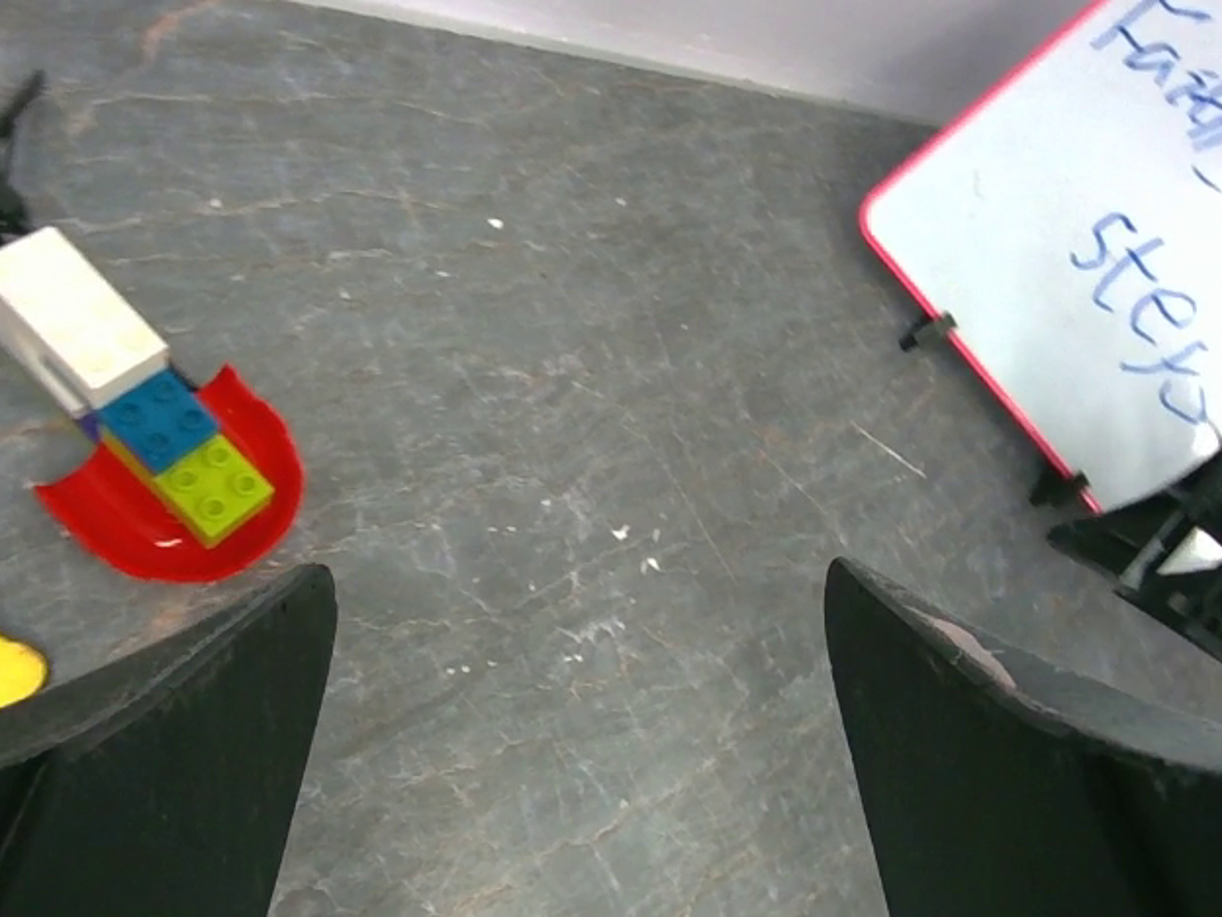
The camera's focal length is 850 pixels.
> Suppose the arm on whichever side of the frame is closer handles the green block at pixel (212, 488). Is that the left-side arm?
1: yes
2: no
1
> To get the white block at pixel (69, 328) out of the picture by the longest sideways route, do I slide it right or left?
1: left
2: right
2
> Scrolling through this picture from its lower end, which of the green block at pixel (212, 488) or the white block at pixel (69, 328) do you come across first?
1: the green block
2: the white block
1
